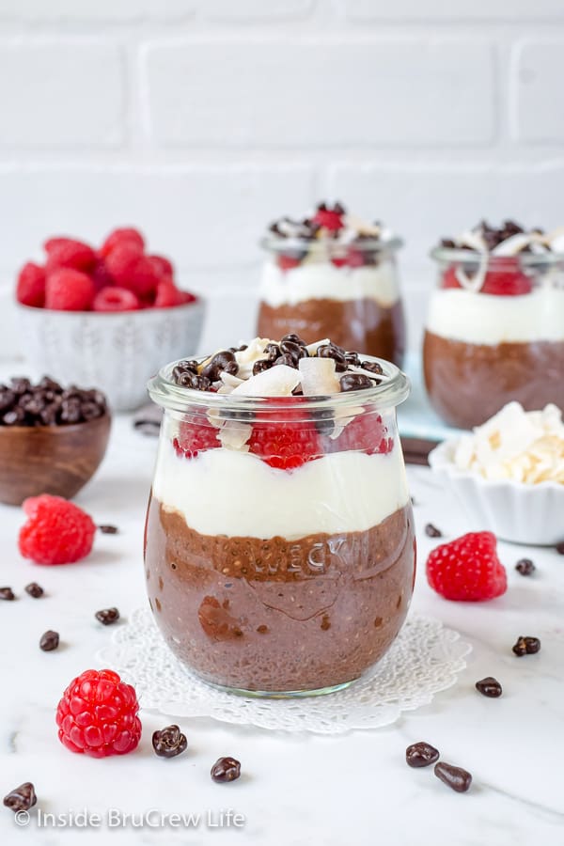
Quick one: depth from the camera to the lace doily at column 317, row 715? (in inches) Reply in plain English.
The lace doily at column 317, row 715 has a depth from the camera of 18.0 inches.
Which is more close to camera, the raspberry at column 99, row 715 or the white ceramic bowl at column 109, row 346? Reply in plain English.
Looking at the raspberry at column 99, row 715 and the white ceramic bowl at column 109, row 346, the camera sits closer to the raspberry.
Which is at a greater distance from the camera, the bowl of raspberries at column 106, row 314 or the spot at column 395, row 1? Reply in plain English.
For the bowl of raspberries at column 106, row 314 versus the spot at column 395, row 1, the deeper object is the spot at column 395, row 1.
